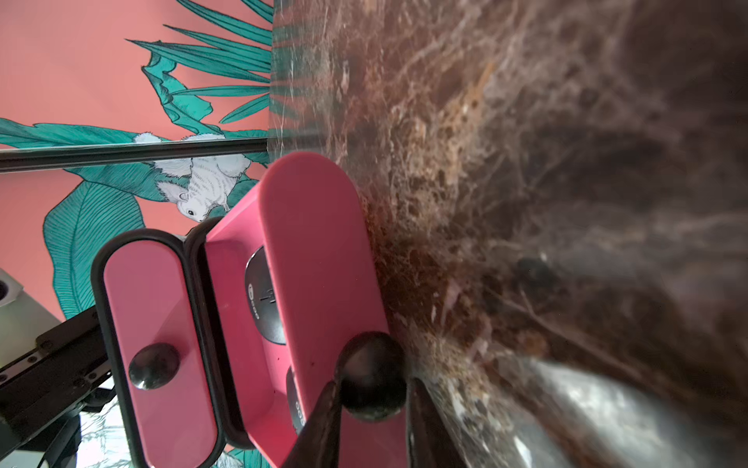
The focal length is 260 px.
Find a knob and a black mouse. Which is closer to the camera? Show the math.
Knob: pixel (154, 364), depth ≈ 19.1 cm
Black mouse: pixel (258, 281), depth ≈ 16.0 cm
Depths: 16.0 < 19.1
Closer: black mouse
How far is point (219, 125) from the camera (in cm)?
63.5
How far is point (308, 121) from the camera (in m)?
0.25
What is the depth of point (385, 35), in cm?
10.7
